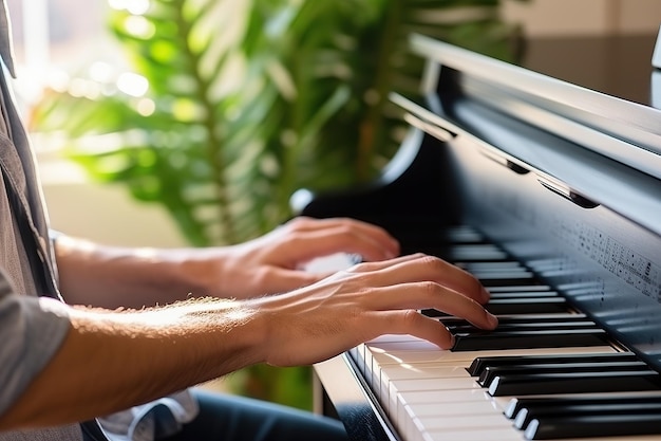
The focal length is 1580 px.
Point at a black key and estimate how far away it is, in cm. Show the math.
Location: (555, 369)
Endpoints: (479, 375), (646, 365)
Span in pixels = √((646 - 479)² + (375 - 365)²) = 167 px
Real span ≈ 9.0 cm
Depth = focal length · real span / span in pixels = 1580 · 9.0 / 167 = 85.1 cm
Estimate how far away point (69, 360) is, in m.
0.760
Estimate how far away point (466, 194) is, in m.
1.195
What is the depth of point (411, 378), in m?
0.860
